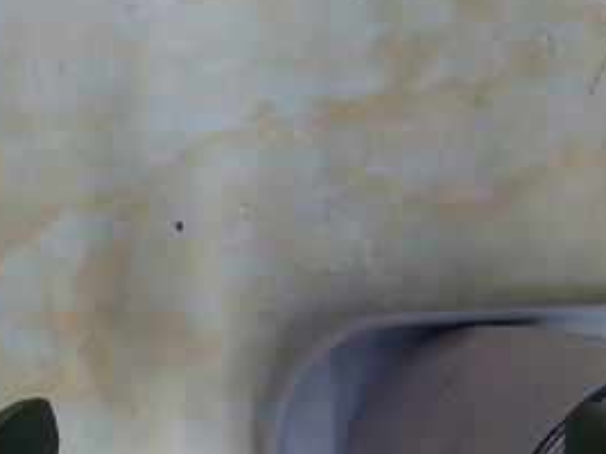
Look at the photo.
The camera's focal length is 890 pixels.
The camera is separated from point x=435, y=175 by 25.1 centimeters.
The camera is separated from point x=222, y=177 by 23.2 centimeters.
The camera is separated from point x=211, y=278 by 23.2 centimeters.
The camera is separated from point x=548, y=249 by 26.3 centimeters.
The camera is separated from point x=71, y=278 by 22.1 centimeters.
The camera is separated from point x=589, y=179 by 26.7 centimeters.
